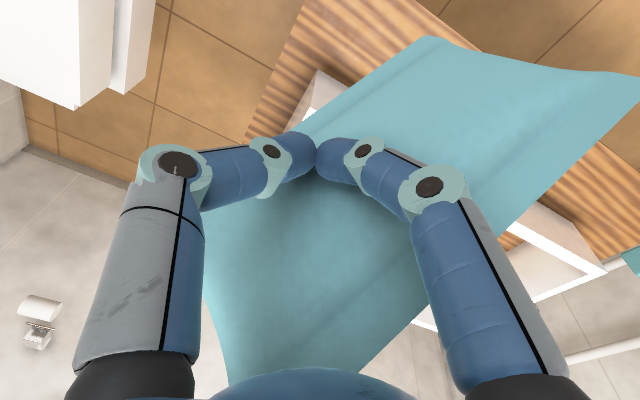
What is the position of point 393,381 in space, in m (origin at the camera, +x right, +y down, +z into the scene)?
(0.473, 1.169, 1.921)

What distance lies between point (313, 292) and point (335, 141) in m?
0.059

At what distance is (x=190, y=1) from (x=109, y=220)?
3.984ft

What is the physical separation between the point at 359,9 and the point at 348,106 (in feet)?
1.272

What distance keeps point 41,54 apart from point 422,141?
957mm

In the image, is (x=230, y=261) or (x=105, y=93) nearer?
(x=230, y=261)

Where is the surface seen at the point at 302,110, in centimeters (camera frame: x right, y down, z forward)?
(-3.0, -15.1, 50.4)

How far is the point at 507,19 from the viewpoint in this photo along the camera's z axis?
1.111 metres

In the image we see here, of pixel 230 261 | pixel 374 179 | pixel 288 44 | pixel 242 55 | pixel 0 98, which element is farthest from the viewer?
pixel 0 98

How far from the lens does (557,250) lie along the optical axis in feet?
2.060

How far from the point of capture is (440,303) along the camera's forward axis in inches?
2.38

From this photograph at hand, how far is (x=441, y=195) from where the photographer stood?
7.5 cm

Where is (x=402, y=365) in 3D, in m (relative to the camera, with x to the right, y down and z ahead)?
(0.561, 1.126, 2.030)

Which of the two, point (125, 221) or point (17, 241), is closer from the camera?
point (125, 221)

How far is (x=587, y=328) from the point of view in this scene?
156.0 cm

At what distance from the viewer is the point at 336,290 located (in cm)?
11.0

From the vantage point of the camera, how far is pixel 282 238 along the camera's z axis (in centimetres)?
12.1

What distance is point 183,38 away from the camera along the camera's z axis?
1239 mm

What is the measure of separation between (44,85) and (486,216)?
1039mm

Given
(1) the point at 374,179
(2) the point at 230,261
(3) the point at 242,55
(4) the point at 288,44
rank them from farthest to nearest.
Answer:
1. (3) the point at 242,55
2. (4) the point at 288,44
3. (2) the point at 230,261
4. (1) the point at 374,179

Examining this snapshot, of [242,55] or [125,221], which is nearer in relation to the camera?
[125,221]

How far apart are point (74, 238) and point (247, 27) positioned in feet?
4.404

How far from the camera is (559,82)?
140 millimetres
